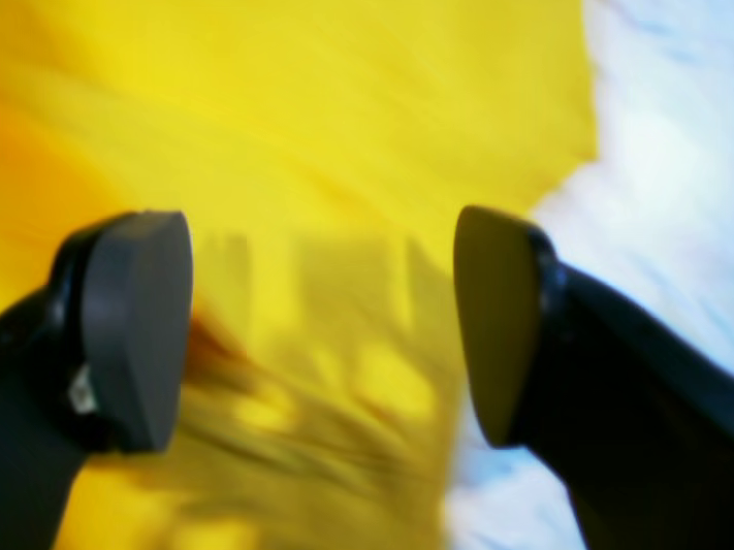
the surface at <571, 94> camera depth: 23.4 cm
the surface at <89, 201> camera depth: 18.0 cm
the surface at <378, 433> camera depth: 19.6 cm
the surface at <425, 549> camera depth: 19.7 cm
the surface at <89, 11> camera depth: 18.5 cm
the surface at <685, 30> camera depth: 26.1 cm
